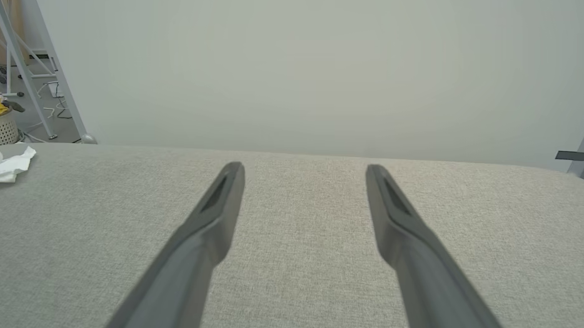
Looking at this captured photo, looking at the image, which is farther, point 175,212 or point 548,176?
point 548,176

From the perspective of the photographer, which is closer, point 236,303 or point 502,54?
point 236,303

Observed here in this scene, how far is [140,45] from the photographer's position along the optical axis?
2.161ft

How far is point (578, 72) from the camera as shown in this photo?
0.525m

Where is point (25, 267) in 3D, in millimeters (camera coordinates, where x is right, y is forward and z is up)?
(-258, 295, -101)

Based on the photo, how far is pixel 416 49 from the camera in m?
0.556

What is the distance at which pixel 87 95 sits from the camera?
76.5 cm

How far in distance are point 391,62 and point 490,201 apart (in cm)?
32.0

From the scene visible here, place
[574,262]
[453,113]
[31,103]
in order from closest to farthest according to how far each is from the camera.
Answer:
[574,262]
[453,113]
[31,103]

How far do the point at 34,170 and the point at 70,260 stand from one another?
0.794 ft

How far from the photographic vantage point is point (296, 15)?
562 mm

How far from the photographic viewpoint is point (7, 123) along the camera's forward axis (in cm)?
130.1

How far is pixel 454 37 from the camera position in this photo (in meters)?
0.533

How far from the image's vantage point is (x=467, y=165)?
1.543ft

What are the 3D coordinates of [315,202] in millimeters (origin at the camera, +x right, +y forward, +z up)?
(28, 369, -46)

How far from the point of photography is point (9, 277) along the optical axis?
287 millimetres

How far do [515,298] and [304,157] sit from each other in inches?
12.46

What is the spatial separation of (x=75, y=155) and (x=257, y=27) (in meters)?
0.396

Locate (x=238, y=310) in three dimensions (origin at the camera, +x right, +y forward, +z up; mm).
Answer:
(-43, 255, -119)

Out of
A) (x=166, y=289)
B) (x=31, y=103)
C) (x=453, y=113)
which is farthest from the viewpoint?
(x=31, y=103)

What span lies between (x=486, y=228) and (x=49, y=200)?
0.518 metres

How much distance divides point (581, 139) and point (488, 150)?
0.174 metres
